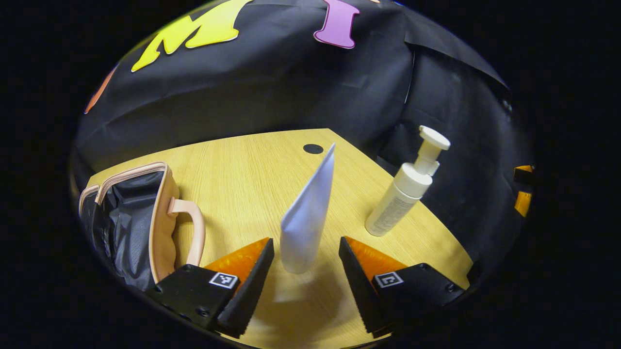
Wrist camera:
Is it more than 20 centimetres from the camera to pixel (x=350, y=191)?
Options: Yes | No
=> Yes
Is it more than 100 centimetres from the camera to pixel (x=369, y=133)?
Options: Yes | No
=> No
Is it more than 3.4 centimetres from the camera to pixel (x=396, y=267)?
Options: Yes | No
=> Yes
Is it more than 40 centimetres from the camera to pixel (x=226, y=166)?
Options: No | Yes
=> No
Is it more than 16 centimetres from the camera to pixel (x=301, y=64)?
Options: Yes | No
=> Yes
Is it more than 3.6 centimetres from the camera to pixel (x=401, y=265)?
Options: No | Yes
=> Yes
